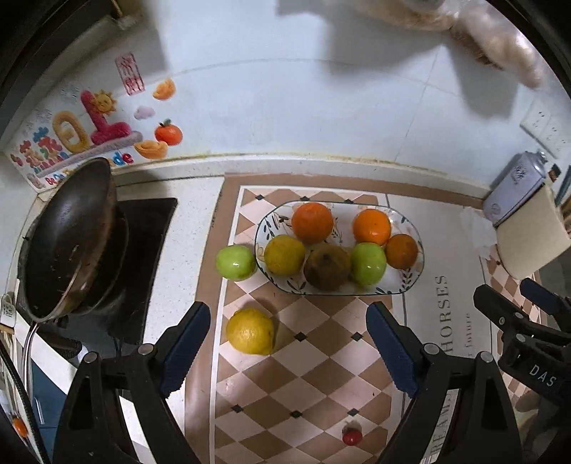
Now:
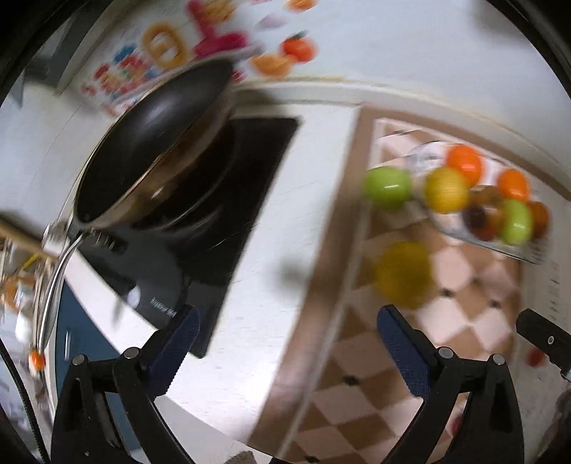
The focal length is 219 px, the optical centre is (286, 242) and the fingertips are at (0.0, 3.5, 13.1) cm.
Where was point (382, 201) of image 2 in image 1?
[231, 276]
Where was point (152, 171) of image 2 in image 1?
[76, 277]
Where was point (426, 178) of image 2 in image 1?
[264, 250]
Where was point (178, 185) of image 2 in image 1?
[94, 279]
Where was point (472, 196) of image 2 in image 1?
[308, 257]
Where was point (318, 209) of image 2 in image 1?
[190, 285]
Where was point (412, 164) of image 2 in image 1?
[260, 233]
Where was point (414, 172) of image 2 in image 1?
[260, 242]
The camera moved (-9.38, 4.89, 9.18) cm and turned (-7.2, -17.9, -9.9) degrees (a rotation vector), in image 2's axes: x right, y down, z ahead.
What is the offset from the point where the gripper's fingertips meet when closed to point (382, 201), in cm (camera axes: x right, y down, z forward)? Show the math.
Match in image 1: (231, 276)
Lens distortion: too large to triangulate
Depth by eye ≈ 22.0 cm
Right of the camera ≈ 10.5 cm
Down from the camera ≈ -4.5 cm
From the fingertips = (right, down, depth) − fingertips = (10.5, -4.5, 22.0) − (0.0, 3.5, 13.1) = (10.5, -8.0, 8.9) cm
Between the fingers? no
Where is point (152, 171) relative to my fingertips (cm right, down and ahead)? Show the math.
Match in image 1: (76, 277)
Lens distortion: too large to triangulate
Depth by eye ≈ 15.3 cm
Right of the camera ≈ -11.3 cm
Down from the camera ≈ -6.0 cm
From the fingertips = (right, down, depth) − fingertips = (-11.3, -6.0, 15.3) − (0.0, 3.5, 13.1) = (-11.3, -9.5, 2.2) cm
Between the fingers? no
